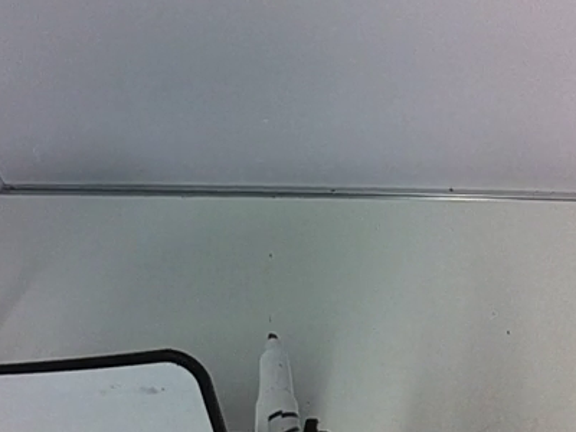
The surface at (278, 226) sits 59 centimeters from the camera.
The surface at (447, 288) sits 47 centimeters from the camera.
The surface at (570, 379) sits 36 centimeters from the camera.
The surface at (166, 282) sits 57 centimeters from the camera.
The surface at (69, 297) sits 58 centimeters from the camera.
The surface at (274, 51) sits 54 centimeters from the camera.
